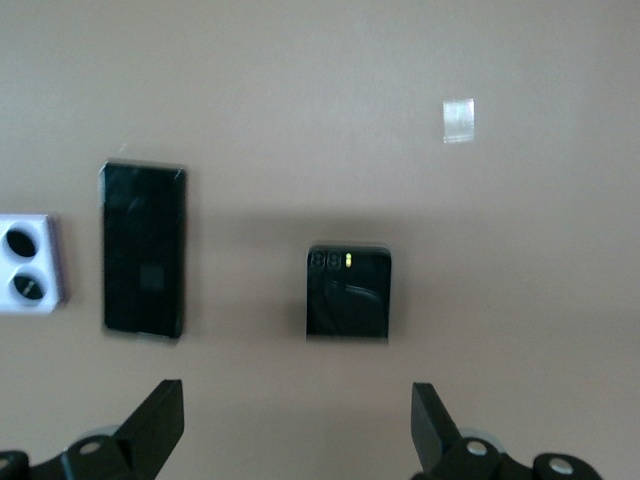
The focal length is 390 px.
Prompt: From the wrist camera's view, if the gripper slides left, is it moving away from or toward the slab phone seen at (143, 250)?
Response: toward

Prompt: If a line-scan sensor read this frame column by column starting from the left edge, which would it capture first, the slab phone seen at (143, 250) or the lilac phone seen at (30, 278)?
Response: the lilac phone

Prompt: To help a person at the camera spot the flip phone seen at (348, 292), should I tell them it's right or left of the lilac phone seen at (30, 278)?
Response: right

